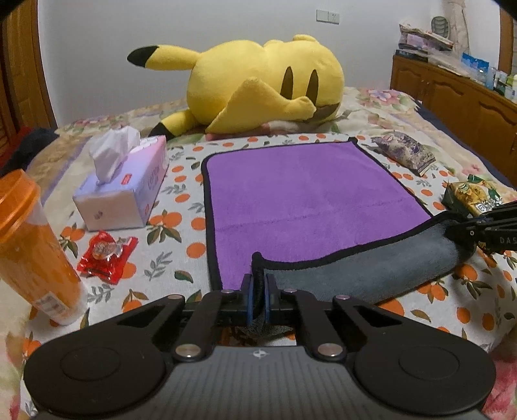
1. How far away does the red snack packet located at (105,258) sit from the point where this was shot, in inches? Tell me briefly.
In camera coordinates, the red snack packet located at (105,258) has a depth of 8.3 inches.
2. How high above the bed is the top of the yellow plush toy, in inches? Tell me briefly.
The top of the yellow plush toy is 7.8 inches above the bed.
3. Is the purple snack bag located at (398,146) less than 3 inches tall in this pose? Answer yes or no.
Yes.
